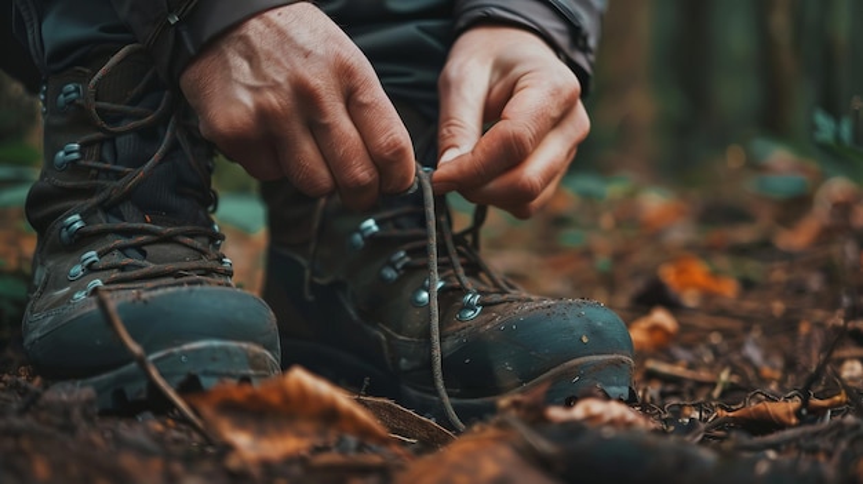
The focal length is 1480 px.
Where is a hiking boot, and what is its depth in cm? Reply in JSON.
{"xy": [403, 326], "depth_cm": 82.0}
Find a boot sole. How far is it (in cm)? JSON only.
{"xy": [468, 410], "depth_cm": 76.9}
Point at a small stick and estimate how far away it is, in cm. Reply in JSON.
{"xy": [148, 364], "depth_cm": 64.2}
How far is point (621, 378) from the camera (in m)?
0.751
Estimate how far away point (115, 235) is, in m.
0.756
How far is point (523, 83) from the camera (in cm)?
82.9
